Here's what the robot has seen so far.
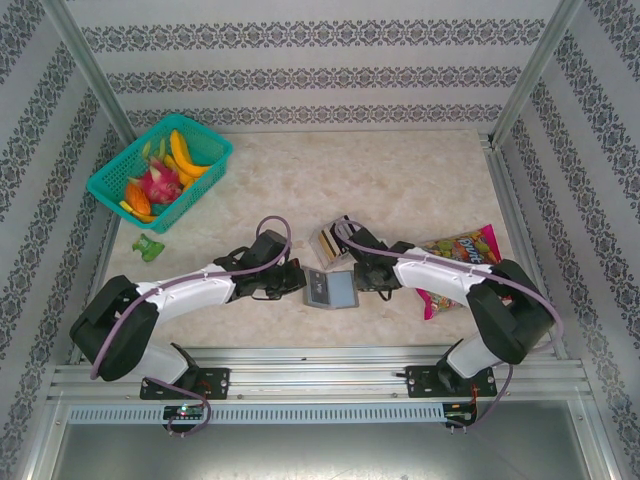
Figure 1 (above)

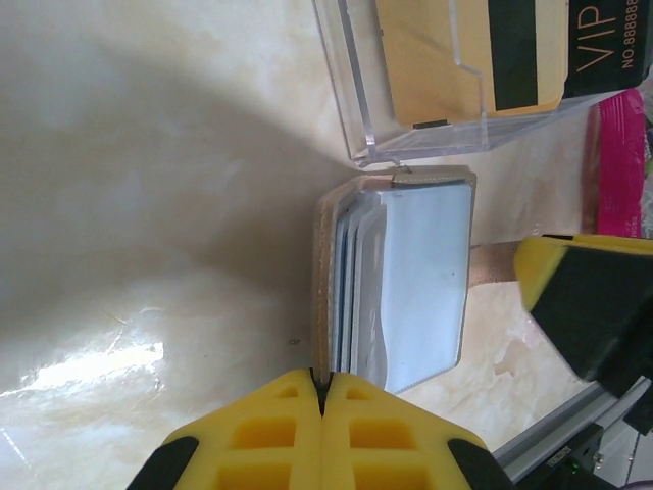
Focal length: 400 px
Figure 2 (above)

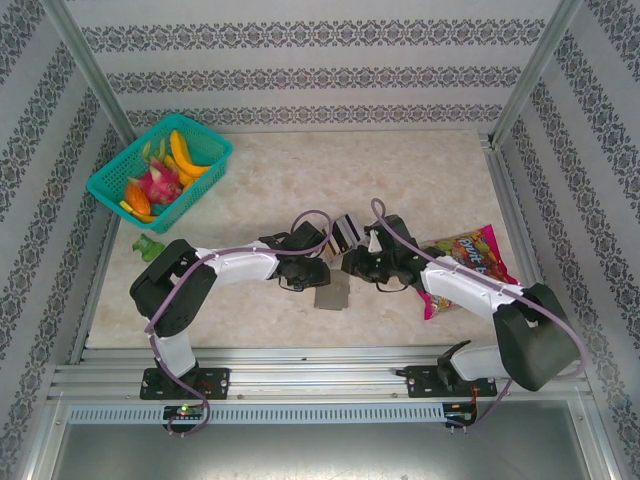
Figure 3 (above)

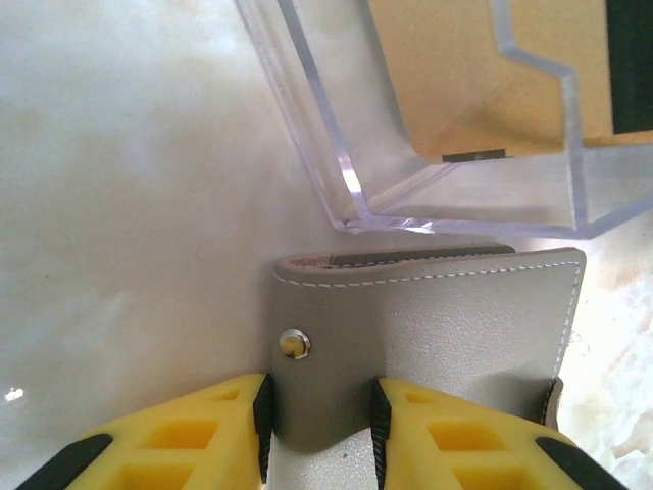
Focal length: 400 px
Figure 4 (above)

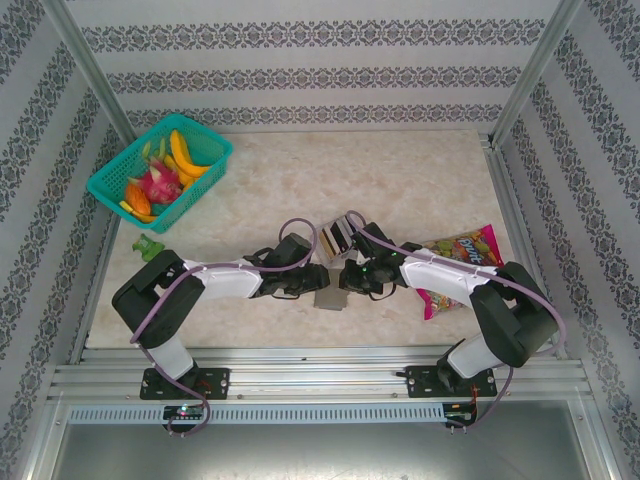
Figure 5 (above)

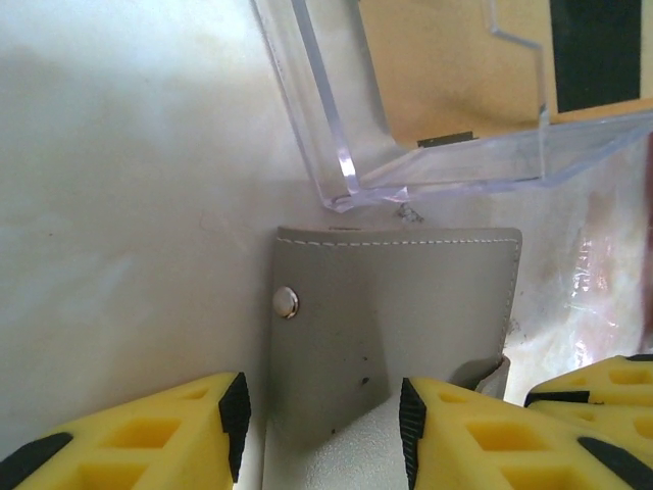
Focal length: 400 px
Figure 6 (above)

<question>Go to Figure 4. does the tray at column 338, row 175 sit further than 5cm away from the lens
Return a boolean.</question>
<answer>True</answer>
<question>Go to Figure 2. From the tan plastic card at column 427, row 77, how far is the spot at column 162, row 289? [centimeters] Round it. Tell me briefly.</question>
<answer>approx 12cm</answer>
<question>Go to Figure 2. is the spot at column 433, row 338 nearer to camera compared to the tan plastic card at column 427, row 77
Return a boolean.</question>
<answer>False</answer>
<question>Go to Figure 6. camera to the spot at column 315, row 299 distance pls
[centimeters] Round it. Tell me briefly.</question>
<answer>I'd say 8cm.</answer>
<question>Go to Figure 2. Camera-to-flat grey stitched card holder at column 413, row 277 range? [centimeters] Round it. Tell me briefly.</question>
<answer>It's 16cm away.</answer>
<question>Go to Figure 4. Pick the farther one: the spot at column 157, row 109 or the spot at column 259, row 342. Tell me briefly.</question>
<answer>The spot at column 259, row 342 sits farther back.</answer>
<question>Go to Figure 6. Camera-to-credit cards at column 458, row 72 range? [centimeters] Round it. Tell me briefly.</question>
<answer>Looks like 9cm.</answer>
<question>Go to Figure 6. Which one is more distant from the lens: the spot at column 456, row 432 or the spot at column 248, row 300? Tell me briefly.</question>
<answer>My answer is the spot at column 248, row 300.</answer>
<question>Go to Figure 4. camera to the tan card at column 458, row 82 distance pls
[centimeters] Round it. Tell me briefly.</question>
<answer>Depth: 7cm.</answer>
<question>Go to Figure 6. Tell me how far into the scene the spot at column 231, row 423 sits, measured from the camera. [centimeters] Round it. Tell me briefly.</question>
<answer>Somewhere near 8cm.</answer>
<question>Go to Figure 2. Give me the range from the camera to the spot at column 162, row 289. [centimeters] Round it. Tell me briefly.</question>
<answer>The spot at column 162, row 289 sits about 12cm away.</answer>
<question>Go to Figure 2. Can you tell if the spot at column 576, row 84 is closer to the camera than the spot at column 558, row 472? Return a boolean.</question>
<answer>True</answer>
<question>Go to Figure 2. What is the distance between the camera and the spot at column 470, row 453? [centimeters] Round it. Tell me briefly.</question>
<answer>Approximately 6cm.</answer>
